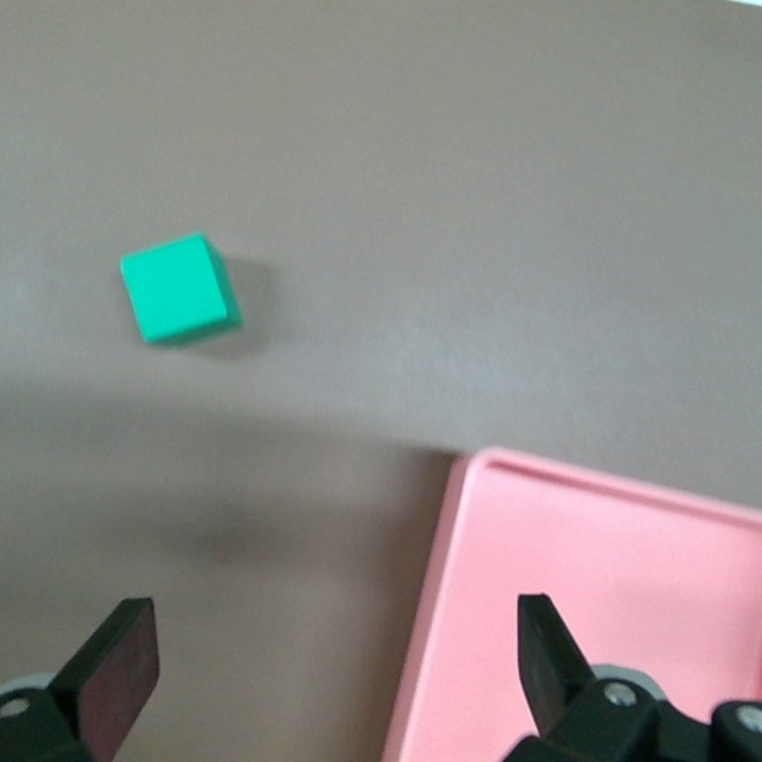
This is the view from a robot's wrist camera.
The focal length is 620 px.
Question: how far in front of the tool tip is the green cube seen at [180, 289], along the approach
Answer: 18 cm.

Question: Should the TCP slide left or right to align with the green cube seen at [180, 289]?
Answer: Left.

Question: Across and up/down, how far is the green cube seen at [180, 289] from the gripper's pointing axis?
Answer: 10 cm to the left, then 9 cm up.

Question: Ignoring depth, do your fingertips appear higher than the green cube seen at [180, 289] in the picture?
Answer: No.

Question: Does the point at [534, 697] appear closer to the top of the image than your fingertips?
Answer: No.

